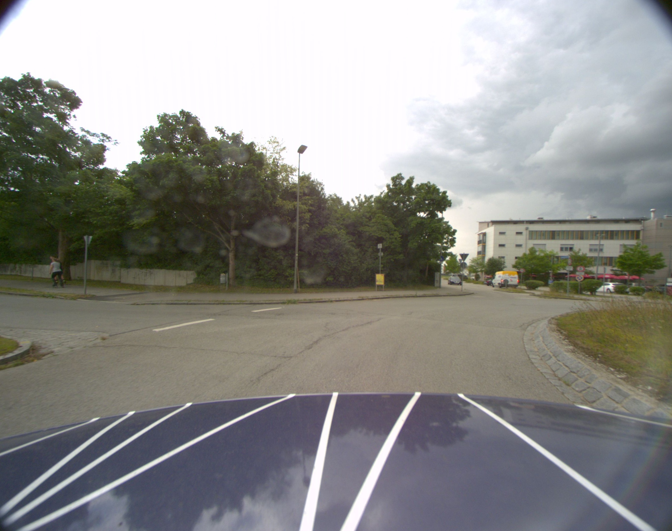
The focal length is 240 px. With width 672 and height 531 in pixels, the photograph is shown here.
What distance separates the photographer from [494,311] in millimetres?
10127

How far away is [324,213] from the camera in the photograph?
61.2 ft

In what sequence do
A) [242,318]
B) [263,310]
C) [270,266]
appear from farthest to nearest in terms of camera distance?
[270,266]
[263,310]
[242,318]

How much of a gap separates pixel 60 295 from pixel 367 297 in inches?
603

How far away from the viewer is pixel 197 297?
40.3 feet

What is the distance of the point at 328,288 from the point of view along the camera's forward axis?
56.2 ft

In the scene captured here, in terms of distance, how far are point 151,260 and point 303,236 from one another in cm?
1084

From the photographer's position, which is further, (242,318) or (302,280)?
(302,280)

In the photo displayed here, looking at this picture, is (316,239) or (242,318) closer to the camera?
(242,318)

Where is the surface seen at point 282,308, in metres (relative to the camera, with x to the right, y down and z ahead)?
(-2.23, 1.80, 10.06)

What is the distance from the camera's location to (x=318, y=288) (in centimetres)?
1692

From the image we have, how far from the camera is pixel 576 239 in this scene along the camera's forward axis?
5341 cm

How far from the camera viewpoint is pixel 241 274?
16.4 m

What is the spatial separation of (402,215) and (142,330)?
18.4 m

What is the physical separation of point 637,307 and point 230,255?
19132 millimetres

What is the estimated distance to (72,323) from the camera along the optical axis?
22.5ft

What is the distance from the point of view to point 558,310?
36.7ft

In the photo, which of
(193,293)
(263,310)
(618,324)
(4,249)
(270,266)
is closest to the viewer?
(618,324)

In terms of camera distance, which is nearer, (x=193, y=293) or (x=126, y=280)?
(x=193, y=293)

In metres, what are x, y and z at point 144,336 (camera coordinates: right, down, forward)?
(-4.54, 1.69, 5.74)

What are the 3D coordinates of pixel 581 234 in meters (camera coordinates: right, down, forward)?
(53.69, -6.63, 53.36)

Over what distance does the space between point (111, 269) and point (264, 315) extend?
64.8ft

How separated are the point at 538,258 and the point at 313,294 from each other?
1970 inches
